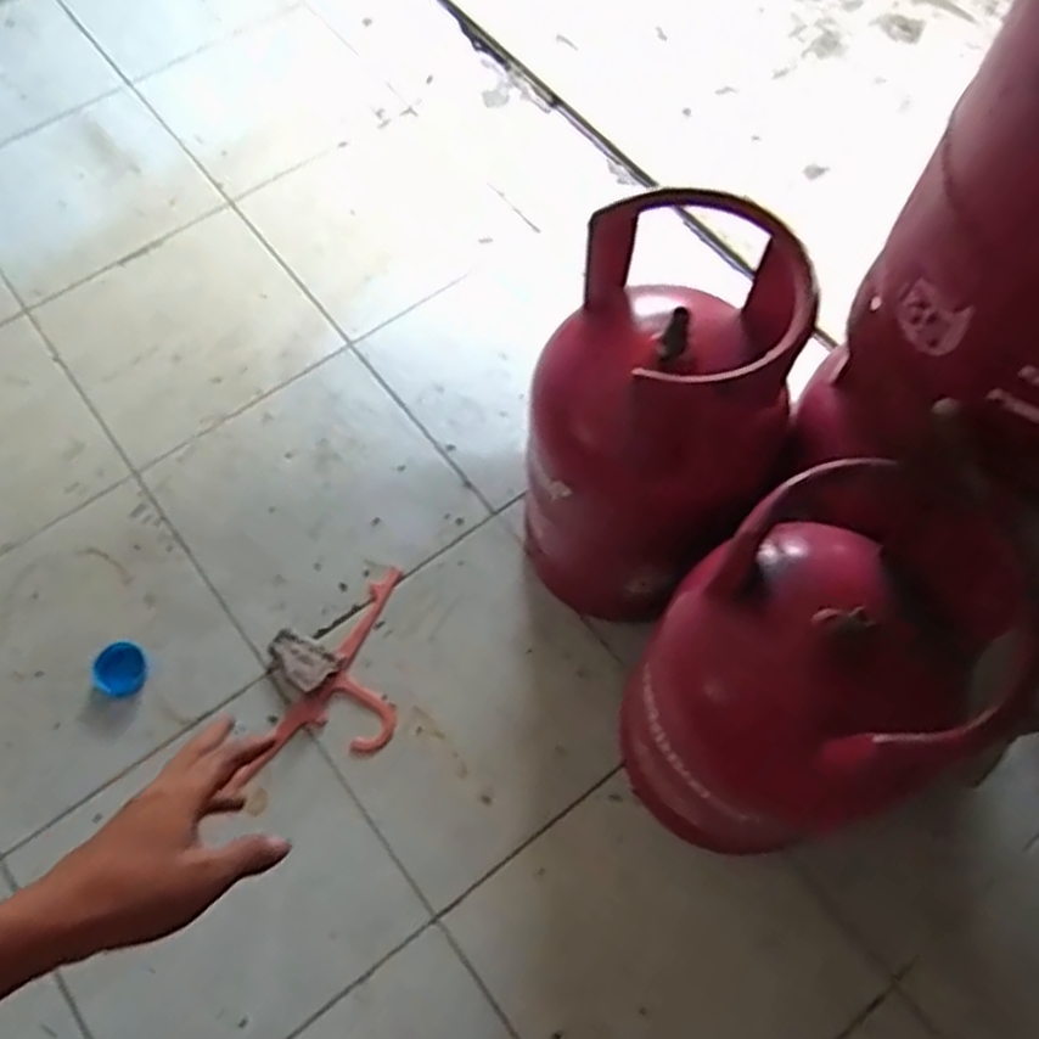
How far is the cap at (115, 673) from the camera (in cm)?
128.7
